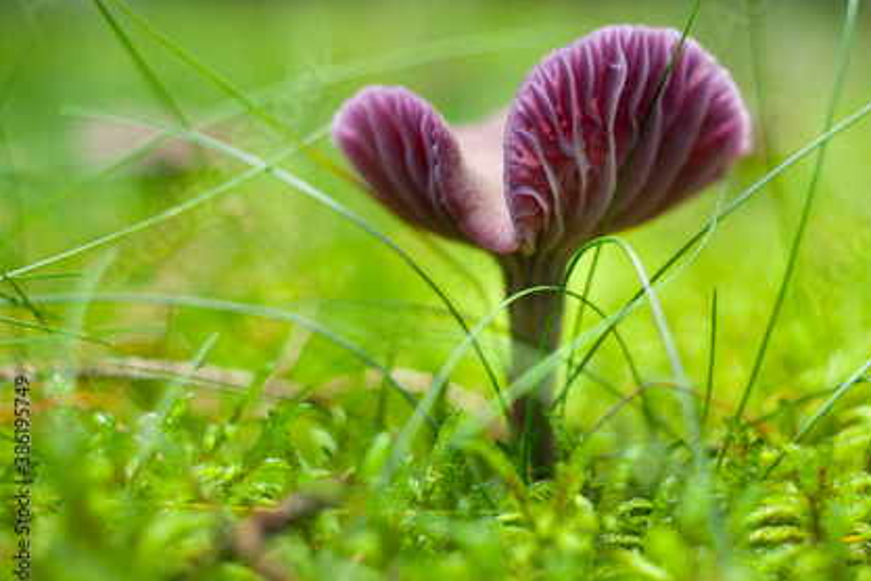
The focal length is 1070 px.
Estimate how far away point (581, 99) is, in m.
0.105
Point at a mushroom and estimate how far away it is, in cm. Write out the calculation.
Location: (554, 164)
Endpoints: (404, 218), (738, 93)
Apparent size = √((738 - 404)² + (218 - 93)²) = 357 px
Physical size ≈ 3.7 cm
Distance = focal length × physical size / apparent size = 1070 × 3.7 / 357 = 11.1 cm
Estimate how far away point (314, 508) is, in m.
0.090
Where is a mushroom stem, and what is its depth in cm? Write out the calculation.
Location: (531, 345)
Endpoints: (529, 256), (537, 473)
Apparent size = √((537 - 529)² + (473 - 256)²) = 217 px
Physical size ≈ 2.4 cm
Distance = focal length × physical size / apparent size = 1070 × 2.4 / 217 = 11.8 cm
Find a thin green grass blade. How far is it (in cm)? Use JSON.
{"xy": [855, 118], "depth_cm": 10.9}
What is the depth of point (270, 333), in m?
0.159
